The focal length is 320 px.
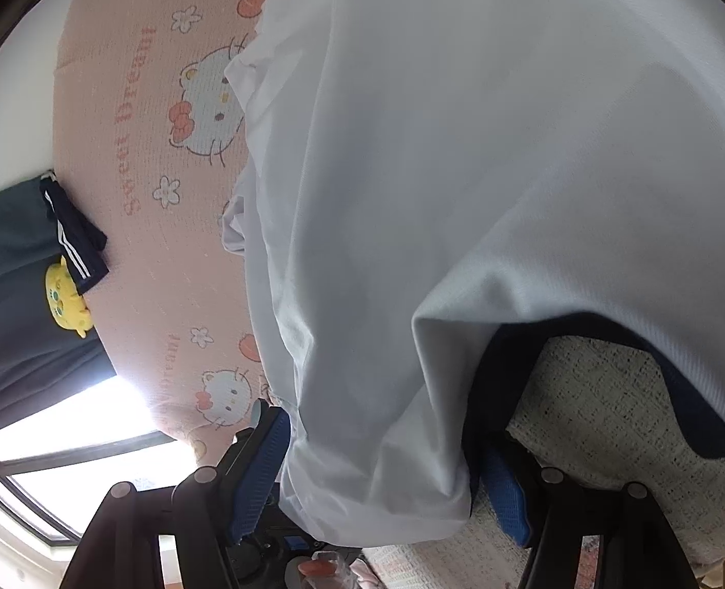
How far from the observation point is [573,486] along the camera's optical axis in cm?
6.0

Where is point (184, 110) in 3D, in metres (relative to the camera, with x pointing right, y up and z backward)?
(-0.285, 0.299, -0.382)

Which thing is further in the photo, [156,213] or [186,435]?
[186,435]

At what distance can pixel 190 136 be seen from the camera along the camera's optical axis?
396 mm

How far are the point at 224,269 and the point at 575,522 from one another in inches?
21.45

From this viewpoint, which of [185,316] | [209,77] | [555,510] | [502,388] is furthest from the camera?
[185,316]

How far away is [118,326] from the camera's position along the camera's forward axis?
0.532 m

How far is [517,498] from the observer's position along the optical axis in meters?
0.066

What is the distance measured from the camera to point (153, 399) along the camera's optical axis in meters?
0.620

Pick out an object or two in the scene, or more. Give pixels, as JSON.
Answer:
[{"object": "bright window", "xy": [74, 433]}, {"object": "yellow toy", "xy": [66, 295]}, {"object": "shirt", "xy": [484, 176]}]

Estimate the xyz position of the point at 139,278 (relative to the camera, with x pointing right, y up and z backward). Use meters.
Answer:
(-0.420, 0.039, -0.489)

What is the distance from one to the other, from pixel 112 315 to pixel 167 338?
14.8 cm

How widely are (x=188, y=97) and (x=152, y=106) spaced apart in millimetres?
75

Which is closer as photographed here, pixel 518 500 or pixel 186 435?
pixel 518 500

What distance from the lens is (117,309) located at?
515 millimetres

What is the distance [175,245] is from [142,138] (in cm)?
20.6

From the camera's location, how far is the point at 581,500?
0.177ft

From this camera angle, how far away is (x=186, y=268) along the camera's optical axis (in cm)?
48.4
